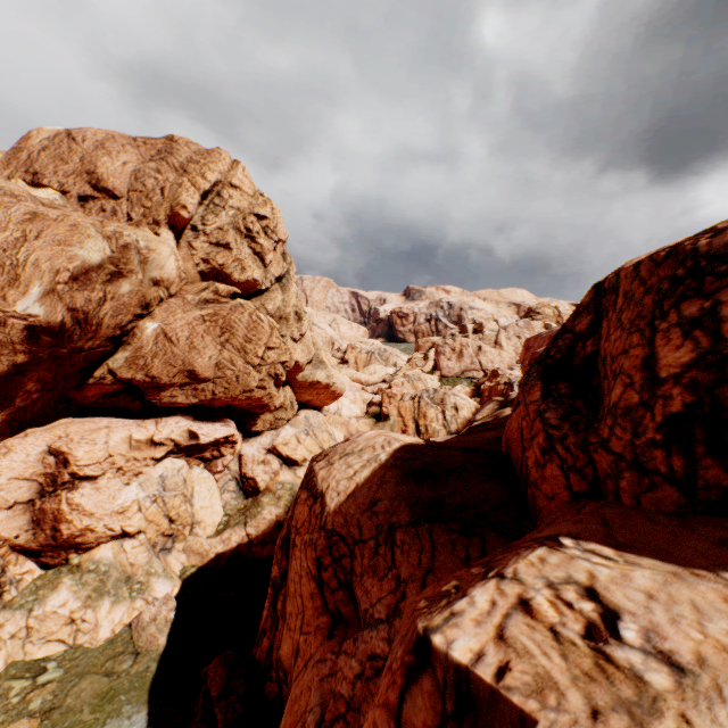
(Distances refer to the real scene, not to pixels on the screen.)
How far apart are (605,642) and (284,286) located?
121 feet

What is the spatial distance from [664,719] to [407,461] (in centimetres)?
1149

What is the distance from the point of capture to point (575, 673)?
13.0ft

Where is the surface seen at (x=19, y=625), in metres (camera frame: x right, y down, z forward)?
(-19.20, 14.57, 20.31)

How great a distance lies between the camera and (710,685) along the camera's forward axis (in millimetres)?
3617

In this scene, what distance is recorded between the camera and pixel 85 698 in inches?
698

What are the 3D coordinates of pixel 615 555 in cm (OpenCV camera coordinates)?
(400, 305, 579)

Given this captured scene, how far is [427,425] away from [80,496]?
32107 mm

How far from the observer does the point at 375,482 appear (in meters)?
14.1

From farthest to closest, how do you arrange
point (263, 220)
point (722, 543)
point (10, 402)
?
point (263, 220)
point (10, 402)
point (722, 543)

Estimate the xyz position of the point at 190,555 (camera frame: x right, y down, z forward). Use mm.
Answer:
(-13195, 14579, 27688)

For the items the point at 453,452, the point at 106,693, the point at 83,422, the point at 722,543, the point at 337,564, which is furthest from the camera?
the point at 83,422

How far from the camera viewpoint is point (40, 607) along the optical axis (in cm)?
2075

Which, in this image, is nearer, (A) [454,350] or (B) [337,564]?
(B) [337,564]

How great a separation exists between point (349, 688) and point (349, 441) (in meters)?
11.1

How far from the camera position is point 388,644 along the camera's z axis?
9.30m

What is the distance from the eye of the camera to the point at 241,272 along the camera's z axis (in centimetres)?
3250

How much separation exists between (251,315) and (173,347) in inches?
266

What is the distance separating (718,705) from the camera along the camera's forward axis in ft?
11.2

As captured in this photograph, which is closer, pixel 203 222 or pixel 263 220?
pixel 203 222

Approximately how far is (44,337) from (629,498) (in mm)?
25680

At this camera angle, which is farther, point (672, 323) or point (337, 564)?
point (337, 564)

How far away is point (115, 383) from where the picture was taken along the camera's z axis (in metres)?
25.9
